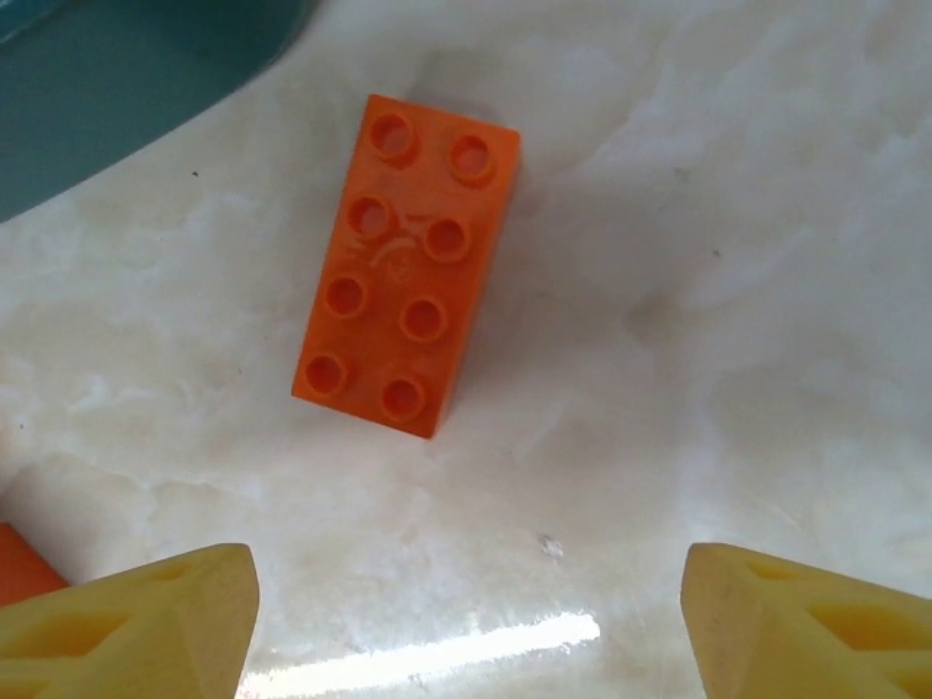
Next: overall length of the orange brick. Answer in centimeters. Answer in a sentence.
I'd say 6.1 cm.
Exceeds 1.4 cm in width: the orange brick? Yes or no?
yes
the depth at the orange brick (centimeters)? Tell me briefly.
11.0 cm from the camera.
